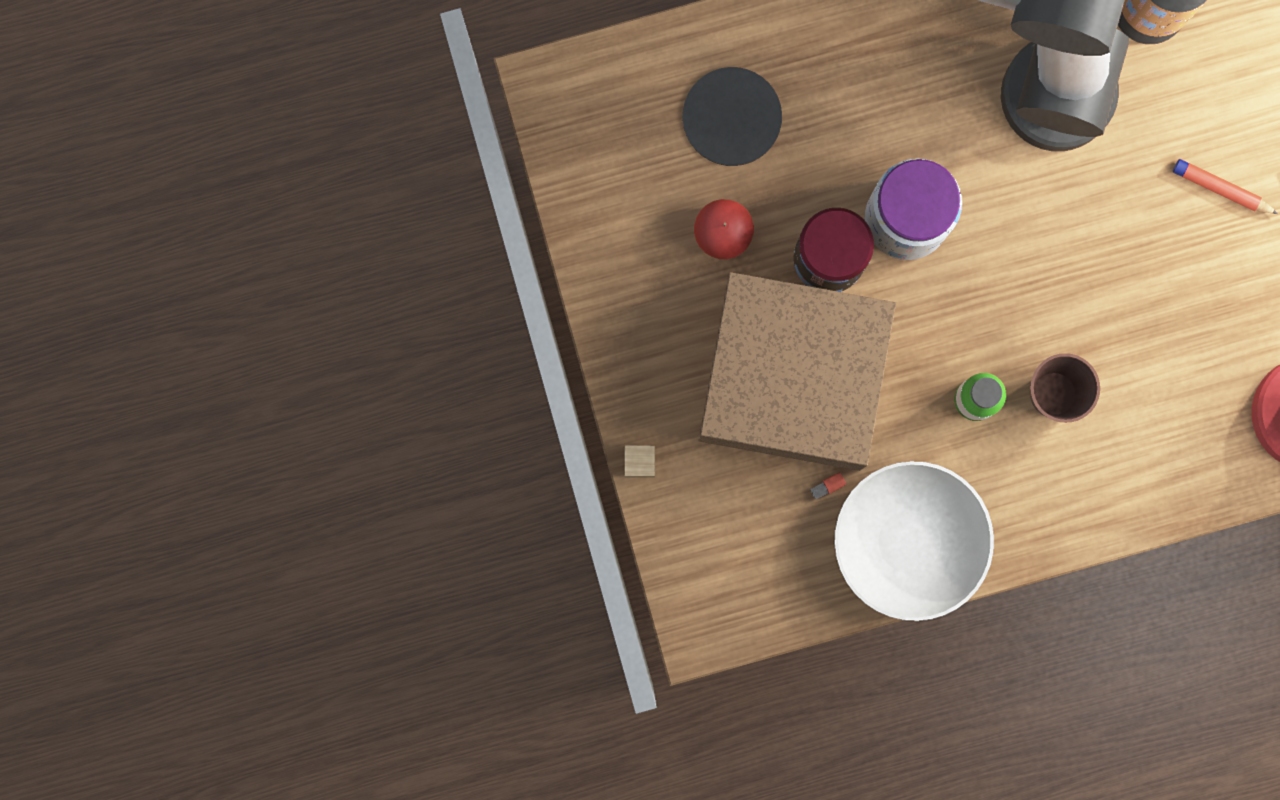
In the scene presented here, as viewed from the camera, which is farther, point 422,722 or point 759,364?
point 422,722

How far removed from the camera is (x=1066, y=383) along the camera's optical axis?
276.5 cm

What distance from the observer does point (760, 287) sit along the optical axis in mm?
2679

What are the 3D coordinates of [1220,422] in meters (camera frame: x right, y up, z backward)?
(0.594, -0.023, -2.766)

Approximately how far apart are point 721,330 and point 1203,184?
20.84 inches

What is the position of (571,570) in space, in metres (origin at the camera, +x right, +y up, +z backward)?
(-0.085, -0.213, -3.370)

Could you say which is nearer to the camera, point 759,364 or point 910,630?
point 759,364

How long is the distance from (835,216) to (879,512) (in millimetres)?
311

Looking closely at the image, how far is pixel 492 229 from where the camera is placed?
3403mm

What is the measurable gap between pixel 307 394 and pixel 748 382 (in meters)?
0.887

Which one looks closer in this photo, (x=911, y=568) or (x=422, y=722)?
(x=911, y=568)

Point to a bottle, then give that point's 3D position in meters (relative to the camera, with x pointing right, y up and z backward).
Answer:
[980,397], at (0.337, 0.002, -2.678)

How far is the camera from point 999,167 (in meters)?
2.787

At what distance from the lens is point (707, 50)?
2797 mm

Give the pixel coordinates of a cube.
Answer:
(639, 461)

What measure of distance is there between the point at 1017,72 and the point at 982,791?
1010 mm

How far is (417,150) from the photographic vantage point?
11.192 ft

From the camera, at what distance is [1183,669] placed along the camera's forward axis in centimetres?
336.0

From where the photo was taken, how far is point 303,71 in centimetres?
341.9
